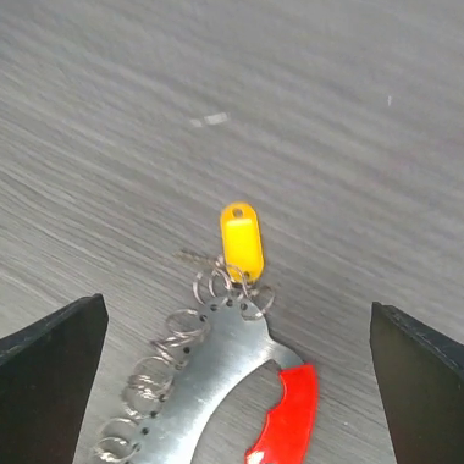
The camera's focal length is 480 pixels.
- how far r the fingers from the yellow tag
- roughly 133 millimetres
